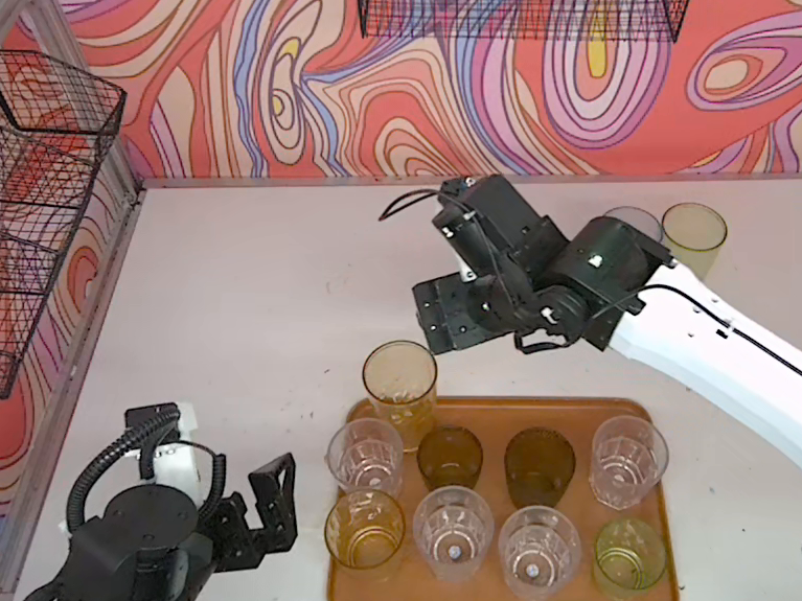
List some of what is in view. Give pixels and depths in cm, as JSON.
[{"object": "brown tall glass", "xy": [539, 462], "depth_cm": 85.6}, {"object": "yellow tall glass", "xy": [397, 374], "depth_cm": 84.1}, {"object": "clear faceted glass front", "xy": [453, 526], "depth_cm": 87.0}, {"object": "clear faceted glass", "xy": [368, 455], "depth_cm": 91.2}, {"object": "brown short glass front", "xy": [447, 455], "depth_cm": 85.8}, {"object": "brown plastic tray", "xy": [532, 534], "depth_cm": 82.3}]
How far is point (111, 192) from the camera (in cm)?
122.8
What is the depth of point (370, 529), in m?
0.87
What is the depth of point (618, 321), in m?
0.51
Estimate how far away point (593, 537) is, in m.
0.79
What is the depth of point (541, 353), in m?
0.61
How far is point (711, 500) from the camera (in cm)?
90.1
